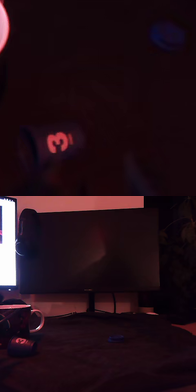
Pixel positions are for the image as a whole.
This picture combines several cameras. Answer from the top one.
Input: How far is the low blue capsule at 168,37 from where the picture was taken, in cm? No need to be exact. Spell it out.
Output: Thirty-three centimetres
Input: Estimate how far from the lens the dark tapered coffee capsule at 51,143 is. Answer in cm. No need to be exact. Spell it out.
Output: Twenty-one centimetres
Input: Need depth of the spot at 25,152 from the camera. Answer in cm. No need to be exact. Spell it out.
Output: Twenty-two centimetres
Input: Let me check the distance from the spot at 25,152 to the low blue capsule at 168,37. Answer in cm. No need to be exact. Spell it out.
Output: Nineteen centimetres
Input: Taking 40 centimetres as the threshold, is the spot at 151,116 beyond it from the camera?
Output: No
